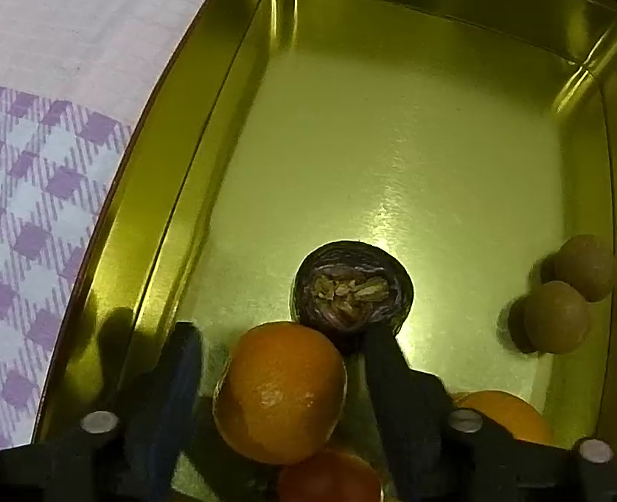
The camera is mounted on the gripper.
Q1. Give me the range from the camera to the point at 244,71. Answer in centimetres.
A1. 17.4 centimetres

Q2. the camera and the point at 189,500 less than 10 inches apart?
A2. yes

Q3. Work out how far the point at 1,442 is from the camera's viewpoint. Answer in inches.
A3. 5.2 inches

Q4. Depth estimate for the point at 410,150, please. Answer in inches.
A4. 6.7 inches

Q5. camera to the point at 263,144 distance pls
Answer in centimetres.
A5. 16.8 centimetres

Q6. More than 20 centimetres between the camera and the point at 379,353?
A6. no

